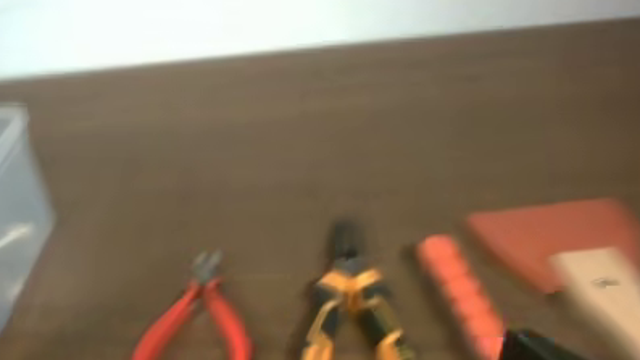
**Tell me if pixel (x=355, y=89) is farther away than pixel (x=310, y=168).**
yes

**Tell me if pixel (x=260, y=87) is farther away than pixel (x=582, y=136).**
yes

**Tell me if pixel (x=36, y=154) is farther away than pixel (x=619, y=41).**
no

**how far away is pixel (x=260, y=87) from pixel (x=619, y=41)
Give it in inches. Round it. Number only.**
15

